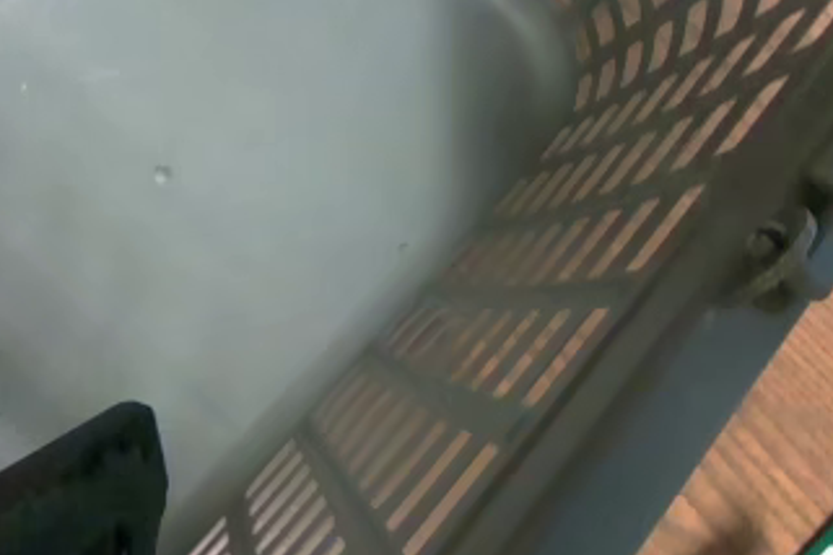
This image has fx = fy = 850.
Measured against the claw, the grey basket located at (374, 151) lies left.
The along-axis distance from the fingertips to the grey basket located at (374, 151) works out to 27.7 cm.
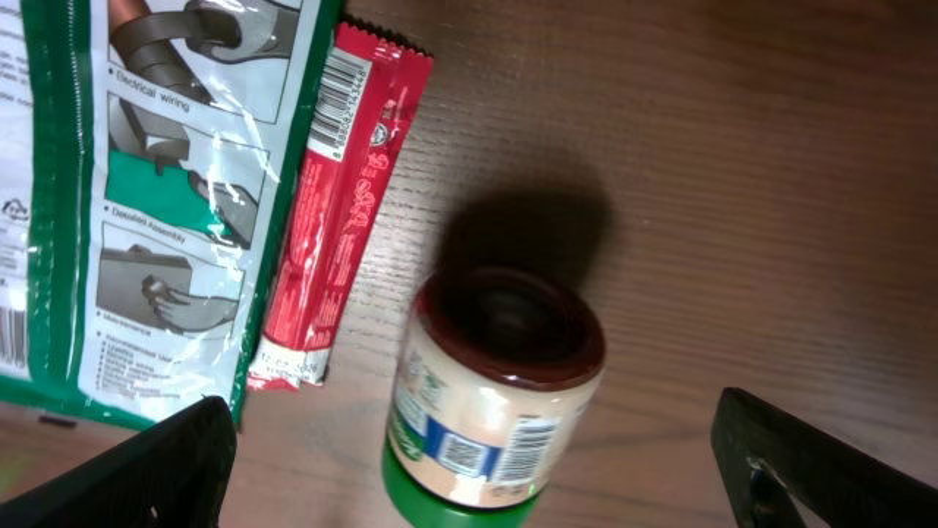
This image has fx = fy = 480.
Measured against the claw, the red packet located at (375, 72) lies left.
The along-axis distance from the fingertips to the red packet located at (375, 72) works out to 8.7 cm.
